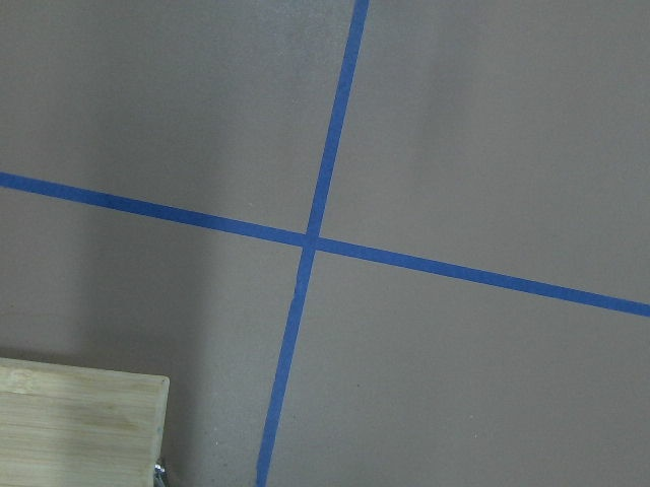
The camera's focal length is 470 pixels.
| range the spot at pixel (565, 143) to the spot at pixel (92, 231) (cm) | 36.7 |
| dist the spot at pixel (523, 178) to the spot at pixel (113, 18) (cm) | 32.7 |
| the spot at pixel (523, 178) z distance from camera (cm) | 36.9 |
